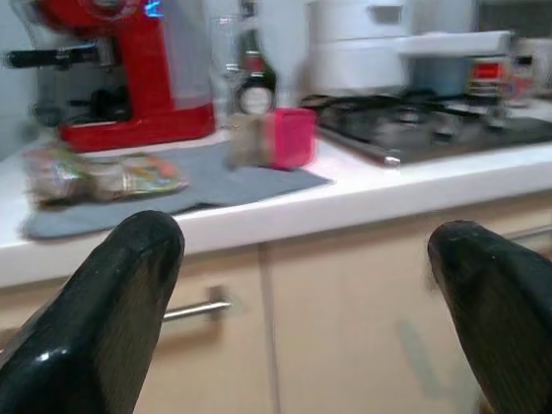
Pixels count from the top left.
Question: Depth of the pink box @ x=290, y=136 from the viewer, in mm?
Answer: roughly 429 millimeters

Question: Depth estimate for the food packet @ x=97, y=174, please. [mm]
Answer: roughly 368 millimeters

Question: Of the two, the red coffee machine @ x=116, y=47 and the surface at x=326, y=334, which is closest to the camera?
Answer: the surface at x=326, y=334

Question: Give me the range from the camera to the grey cloth @ x=205, y=180. [mm]
Answer: roughly 417 millimeters

Question: Ranking the surface at x=368, y=226 and the surface at x=437, y=24 by distance from the camera, which comes out farther?
Answer: the surface at x=437, y=24

Question: What's the depth to the surface at x=238, y=157, in mm?
Answer: roughly 451 millimeters

Question: What's the camera depth reading for the surface at x=326, y=197, in mm?
Answer: roughly 378 millimeters

Question: So how far away from us is the surface at x=545, y=171 in this picture, in mm?
Answer: roughly 437 millimeters

